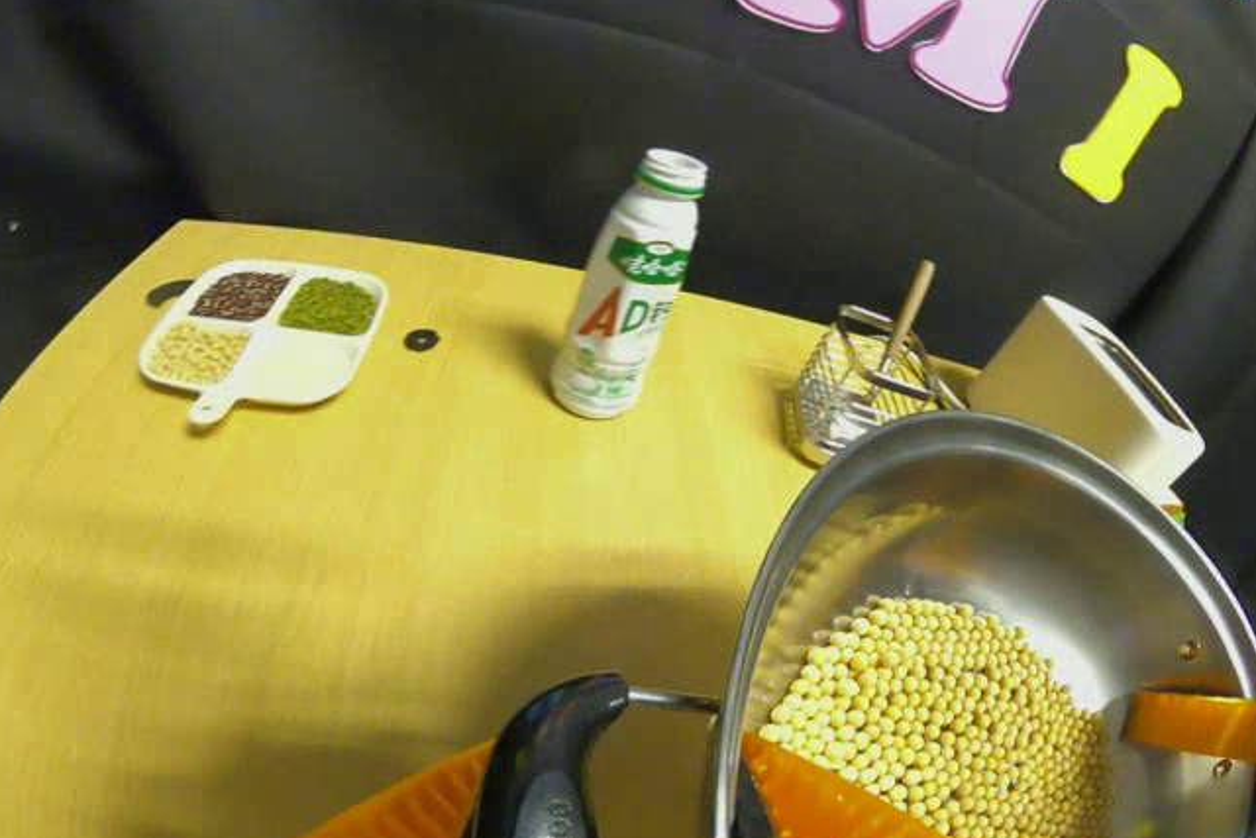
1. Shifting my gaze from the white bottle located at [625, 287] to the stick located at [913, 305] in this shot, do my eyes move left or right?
right
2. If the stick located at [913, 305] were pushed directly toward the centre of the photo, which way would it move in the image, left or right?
left
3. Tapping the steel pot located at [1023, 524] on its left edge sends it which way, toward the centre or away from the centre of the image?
away from the centre
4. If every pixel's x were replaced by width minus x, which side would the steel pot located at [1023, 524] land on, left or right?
left
